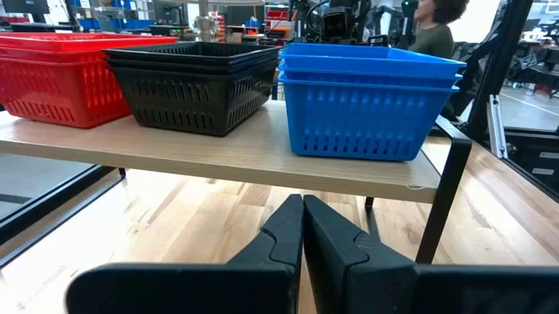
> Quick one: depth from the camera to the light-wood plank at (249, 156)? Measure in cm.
I'd say 21.3 cm.
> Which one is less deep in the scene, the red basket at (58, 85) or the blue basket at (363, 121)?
The blue basket is closer.
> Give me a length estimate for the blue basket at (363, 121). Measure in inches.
It comes to about 3.9 in.
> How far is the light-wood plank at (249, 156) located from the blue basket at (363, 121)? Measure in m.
Roughly 0.086 m in a straight line.
